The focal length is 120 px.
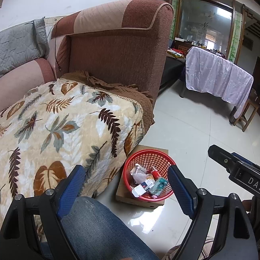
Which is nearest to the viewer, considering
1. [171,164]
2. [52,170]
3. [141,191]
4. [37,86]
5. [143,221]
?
[52,170]

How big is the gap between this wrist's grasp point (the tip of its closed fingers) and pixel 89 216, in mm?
164

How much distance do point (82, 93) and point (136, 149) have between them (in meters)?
0.435

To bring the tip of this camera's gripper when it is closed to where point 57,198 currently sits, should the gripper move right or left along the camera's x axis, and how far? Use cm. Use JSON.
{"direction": "left", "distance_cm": 4.4}

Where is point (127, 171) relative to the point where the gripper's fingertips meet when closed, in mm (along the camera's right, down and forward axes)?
(-4, 120, 313)

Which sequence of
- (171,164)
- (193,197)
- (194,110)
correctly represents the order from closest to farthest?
(193,197), (171,164), (194,110)

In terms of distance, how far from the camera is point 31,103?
0.506 meters

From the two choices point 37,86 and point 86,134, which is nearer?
point 86,134

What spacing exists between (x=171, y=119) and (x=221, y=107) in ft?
4.023

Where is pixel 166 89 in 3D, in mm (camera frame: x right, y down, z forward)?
(566, -627, 1776)

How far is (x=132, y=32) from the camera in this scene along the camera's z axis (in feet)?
1.503

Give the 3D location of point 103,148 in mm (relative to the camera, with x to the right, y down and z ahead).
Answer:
(-85, 60, 390)

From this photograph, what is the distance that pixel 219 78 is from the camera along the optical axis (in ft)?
3.802

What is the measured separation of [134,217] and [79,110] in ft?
1.961

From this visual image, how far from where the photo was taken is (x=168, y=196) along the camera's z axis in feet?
1.174

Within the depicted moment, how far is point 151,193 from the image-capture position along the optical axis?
1.478ft

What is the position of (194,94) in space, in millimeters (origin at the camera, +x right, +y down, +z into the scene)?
(1077, -599, 1806)

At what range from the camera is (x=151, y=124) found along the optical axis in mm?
683

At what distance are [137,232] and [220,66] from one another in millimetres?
1808

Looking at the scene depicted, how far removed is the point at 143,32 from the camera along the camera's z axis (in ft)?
1.420

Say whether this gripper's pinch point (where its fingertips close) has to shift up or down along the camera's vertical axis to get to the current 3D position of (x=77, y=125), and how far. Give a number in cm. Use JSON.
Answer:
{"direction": "up", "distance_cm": 5.4}

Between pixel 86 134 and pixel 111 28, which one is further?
pixel 111 28

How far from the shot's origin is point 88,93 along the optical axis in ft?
1.891

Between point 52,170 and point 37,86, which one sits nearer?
point 52,170

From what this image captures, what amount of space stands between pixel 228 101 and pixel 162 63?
1.304m

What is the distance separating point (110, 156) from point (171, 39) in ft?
9.494

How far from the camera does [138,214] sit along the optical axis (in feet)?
1.810
